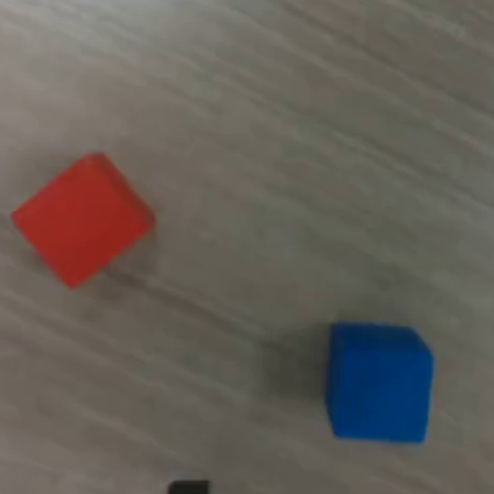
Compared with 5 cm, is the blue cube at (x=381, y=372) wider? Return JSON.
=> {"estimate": false}
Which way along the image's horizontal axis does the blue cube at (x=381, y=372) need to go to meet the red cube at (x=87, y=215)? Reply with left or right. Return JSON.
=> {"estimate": "left"}
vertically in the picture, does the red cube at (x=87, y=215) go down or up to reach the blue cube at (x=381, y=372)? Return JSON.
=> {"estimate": "down"}
